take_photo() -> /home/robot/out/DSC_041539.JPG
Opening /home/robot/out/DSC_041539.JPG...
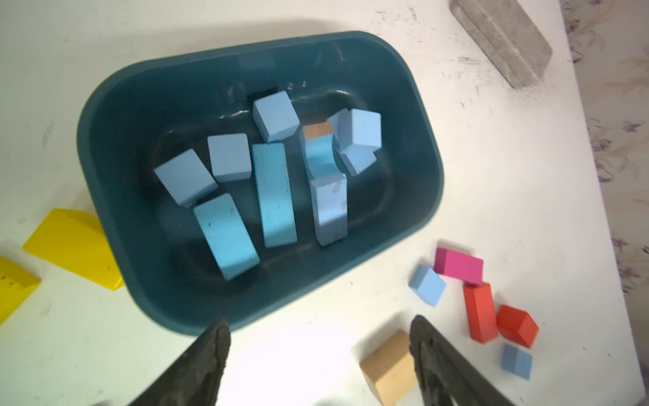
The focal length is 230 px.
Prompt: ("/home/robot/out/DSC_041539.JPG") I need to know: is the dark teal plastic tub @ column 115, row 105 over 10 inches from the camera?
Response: no

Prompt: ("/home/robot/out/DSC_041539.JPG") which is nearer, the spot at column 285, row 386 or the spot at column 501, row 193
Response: spot at column 285, row 386

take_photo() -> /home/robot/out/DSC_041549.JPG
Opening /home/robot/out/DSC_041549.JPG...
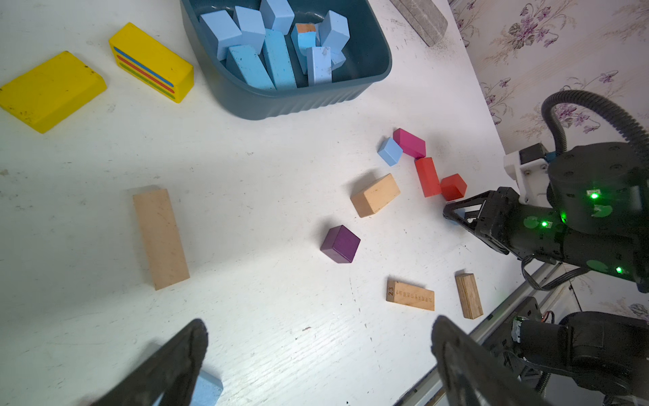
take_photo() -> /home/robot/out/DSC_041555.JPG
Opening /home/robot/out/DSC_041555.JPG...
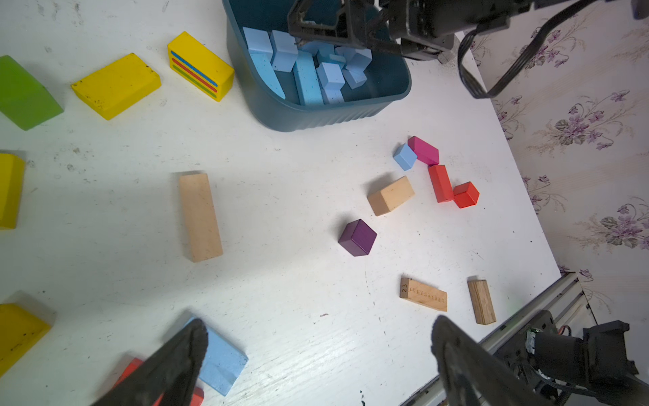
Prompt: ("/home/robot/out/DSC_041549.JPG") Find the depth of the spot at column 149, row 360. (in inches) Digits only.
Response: 3

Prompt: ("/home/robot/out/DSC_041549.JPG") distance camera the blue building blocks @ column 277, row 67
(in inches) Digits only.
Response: 11

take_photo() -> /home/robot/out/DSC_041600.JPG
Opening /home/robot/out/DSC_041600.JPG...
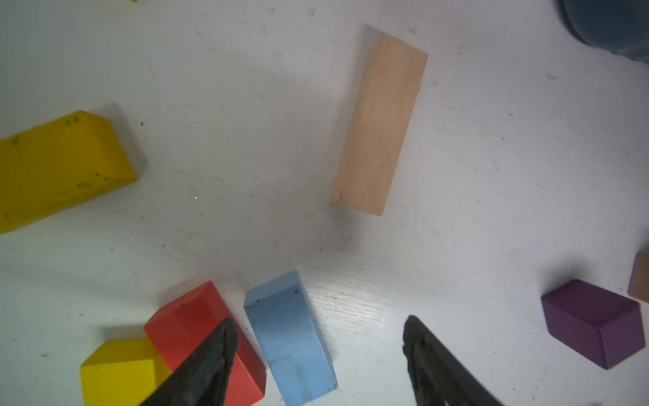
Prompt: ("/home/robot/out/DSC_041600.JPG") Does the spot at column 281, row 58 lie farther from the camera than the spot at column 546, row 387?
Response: no

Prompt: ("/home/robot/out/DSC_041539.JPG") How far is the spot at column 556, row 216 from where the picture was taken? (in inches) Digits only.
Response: 14

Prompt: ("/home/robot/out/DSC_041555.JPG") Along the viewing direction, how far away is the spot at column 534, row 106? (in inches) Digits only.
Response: 24

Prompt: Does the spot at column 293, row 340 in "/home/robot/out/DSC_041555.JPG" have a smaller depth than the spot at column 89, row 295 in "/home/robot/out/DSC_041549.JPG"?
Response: no

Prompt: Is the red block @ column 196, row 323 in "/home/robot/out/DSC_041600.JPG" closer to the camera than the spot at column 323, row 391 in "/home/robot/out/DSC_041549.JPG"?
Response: yes

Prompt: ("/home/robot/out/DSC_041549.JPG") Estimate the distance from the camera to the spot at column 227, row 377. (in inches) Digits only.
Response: 8

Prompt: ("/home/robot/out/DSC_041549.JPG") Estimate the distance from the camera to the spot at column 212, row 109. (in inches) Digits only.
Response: 10

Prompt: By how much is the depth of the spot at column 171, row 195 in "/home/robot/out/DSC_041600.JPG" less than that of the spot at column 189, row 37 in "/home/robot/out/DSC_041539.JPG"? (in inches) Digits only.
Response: 4

